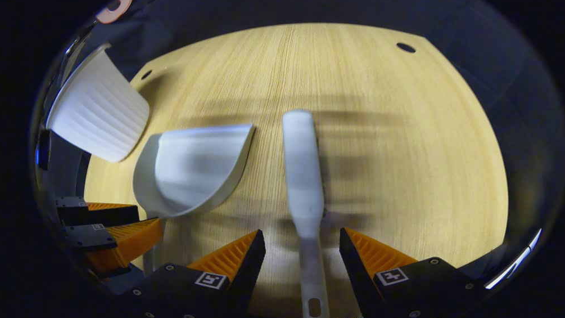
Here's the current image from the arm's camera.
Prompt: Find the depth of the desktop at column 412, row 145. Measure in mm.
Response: 199 mm.

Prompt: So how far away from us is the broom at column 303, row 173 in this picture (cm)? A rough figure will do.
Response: 18 cm.

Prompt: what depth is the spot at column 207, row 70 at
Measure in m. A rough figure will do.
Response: 0.34 m.

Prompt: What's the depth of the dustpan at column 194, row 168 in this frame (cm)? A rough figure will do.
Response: 24 cm.

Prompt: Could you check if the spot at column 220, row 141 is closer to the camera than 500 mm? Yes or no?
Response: Yes.

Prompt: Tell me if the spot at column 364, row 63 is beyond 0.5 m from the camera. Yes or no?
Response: No.

